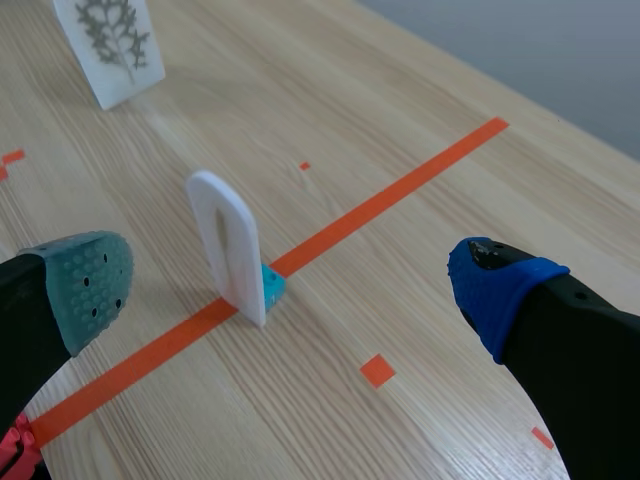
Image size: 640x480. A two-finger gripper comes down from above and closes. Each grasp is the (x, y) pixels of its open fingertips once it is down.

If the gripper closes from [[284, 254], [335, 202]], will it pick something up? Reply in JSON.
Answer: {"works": false, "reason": "misses"}

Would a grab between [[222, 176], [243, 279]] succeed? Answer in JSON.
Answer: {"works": true}

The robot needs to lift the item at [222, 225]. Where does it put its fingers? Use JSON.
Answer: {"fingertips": [[177, 191], [276, 253]]}

